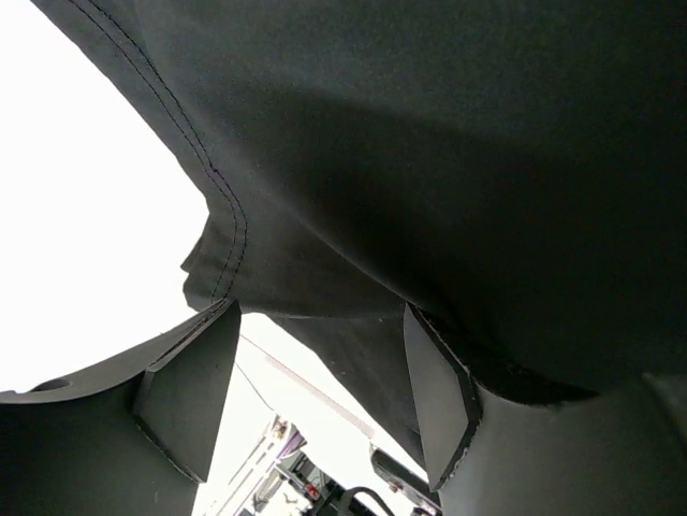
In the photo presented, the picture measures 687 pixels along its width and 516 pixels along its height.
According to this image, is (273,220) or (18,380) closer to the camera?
(273,220)

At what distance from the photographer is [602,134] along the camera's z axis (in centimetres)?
6.8

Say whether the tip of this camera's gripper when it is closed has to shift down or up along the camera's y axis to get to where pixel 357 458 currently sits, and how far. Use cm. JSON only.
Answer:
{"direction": "down", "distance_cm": 19.9}

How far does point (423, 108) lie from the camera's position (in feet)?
0.278

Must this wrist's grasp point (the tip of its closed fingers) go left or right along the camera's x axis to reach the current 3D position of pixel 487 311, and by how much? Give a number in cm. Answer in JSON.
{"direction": "right", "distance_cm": 5.0}

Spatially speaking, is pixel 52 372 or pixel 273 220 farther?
pixel 52 372

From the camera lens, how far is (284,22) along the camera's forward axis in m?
0.089

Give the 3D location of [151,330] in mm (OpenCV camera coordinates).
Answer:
(-179, 67, 410)

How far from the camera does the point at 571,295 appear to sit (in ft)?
0.322

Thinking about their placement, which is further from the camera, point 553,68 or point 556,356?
point 556,356

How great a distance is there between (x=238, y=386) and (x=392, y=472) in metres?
0.281

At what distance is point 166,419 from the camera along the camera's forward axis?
9.0cm

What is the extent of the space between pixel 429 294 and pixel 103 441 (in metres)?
0.097

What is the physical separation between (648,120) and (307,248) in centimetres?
12.0

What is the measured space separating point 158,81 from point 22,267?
0.221m

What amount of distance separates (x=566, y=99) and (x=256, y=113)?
0.082 meters

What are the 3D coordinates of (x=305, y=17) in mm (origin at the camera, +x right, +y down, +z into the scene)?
(-6, -49, 85)

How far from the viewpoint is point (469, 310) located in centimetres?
12.7

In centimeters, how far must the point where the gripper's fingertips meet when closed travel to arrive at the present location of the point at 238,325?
3.0

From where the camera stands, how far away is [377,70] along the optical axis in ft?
0.275

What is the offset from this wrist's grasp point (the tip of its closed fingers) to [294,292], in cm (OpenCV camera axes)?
(-1.3, -0.3, 4.0)

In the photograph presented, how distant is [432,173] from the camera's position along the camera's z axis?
0.317 ft

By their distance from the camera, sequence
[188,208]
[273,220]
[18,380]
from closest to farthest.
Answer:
[273,220] < [188,208] < [18,380]

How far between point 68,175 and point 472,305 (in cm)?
28.4

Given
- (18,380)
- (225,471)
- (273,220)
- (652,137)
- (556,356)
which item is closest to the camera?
(652,137)

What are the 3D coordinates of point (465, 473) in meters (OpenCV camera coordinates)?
(0.025, 0.040, 0.080)

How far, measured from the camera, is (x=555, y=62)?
6.4cm
